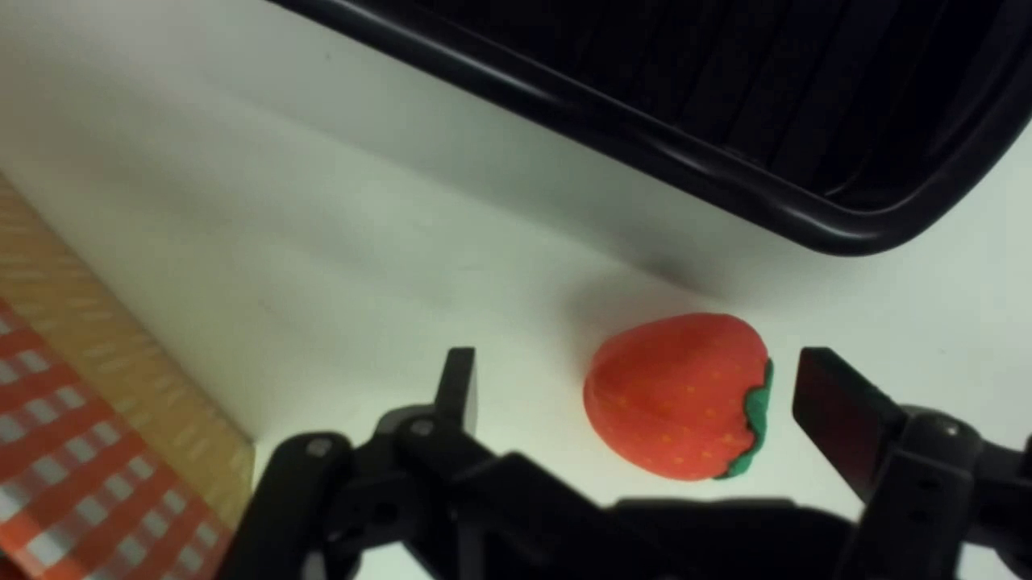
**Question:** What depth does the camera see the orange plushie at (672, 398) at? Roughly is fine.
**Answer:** 0.16 m.

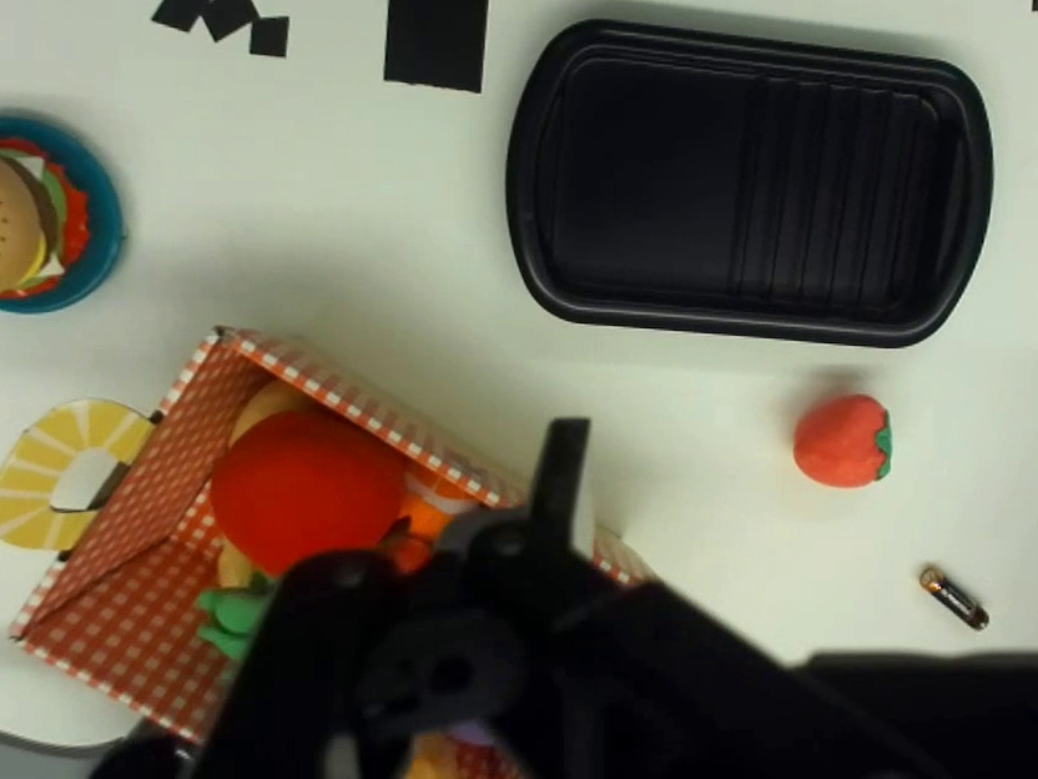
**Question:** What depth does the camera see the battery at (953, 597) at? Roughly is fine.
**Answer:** 0.57 m.

